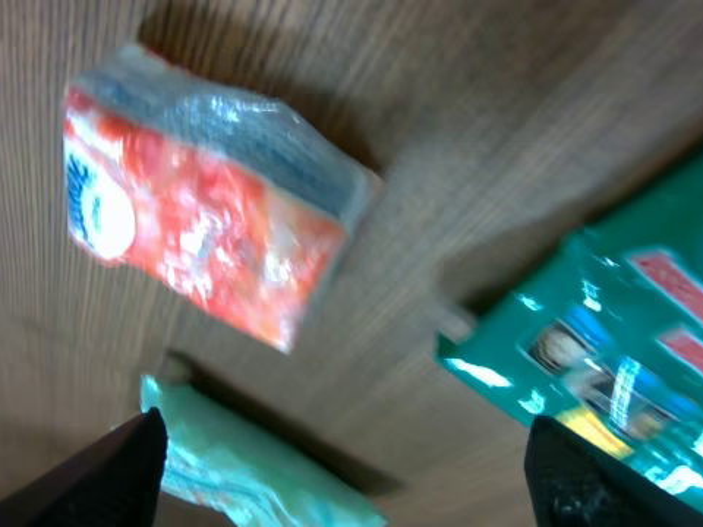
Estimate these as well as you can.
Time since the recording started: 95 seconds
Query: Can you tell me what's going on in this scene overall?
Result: A gripper's dark fingers reach in from the bottom over a brown wood-grain surface. Spread out beneath are a red-and-white packet, a pale teal packet and a darker green one that runs out of frame. The view is slightly blurry.
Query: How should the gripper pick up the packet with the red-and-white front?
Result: Gently, by its opposite sides.
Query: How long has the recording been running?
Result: 95 seconds
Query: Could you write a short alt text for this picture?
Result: Three shiny packages lie on a brown wood-grain surface, with two dark gripper tips at the bottom edge.
Query: Depth check: which is nearer the camera, pixel (135,385) or pixel (279,249)?
Result: Pixel (279,249).
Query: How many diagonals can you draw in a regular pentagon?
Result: A regular pentagon has five diagonals.
